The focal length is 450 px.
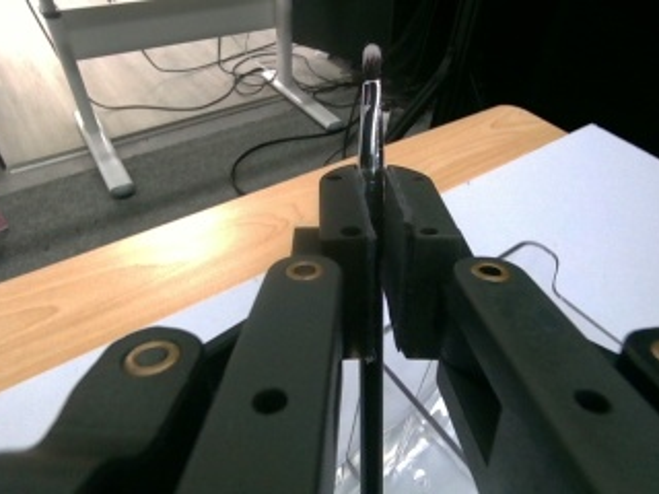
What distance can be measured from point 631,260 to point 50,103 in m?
1.889

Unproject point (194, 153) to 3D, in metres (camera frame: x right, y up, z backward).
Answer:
(-0.444, 0.310, -1.494)

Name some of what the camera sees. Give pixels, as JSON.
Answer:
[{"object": "thin black makeup brush", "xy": [369, 114]}]

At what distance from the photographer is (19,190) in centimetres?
129.9

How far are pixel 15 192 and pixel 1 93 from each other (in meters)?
0.647

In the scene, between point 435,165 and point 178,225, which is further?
point 435,165

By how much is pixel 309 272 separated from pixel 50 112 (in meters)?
1.882

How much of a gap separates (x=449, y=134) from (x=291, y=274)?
429 mm

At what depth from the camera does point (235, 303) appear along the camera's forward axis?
27.4 centimetres

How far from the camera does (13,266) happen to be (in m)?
1.111

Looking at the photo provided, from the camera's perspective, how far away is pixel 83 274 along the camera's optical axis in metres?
0.308

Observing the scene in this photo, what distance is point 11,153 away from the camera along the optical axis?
55.84 inches

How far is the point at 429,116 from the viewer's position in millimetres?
1555

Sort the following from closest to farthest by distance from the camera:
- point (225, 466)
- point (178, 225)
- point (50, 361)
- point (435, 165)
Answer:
point (225, 466) < point (50, 361) < point (178, 225) < point (435, 165)

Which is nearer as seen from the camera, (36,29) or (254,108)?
(254,108)

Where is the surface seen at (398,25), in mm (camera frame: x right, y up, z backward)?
(237, 757, -1515)

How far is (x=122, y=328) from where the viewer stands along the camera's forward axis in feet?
0.915

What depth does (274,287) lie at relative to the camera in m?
0.075
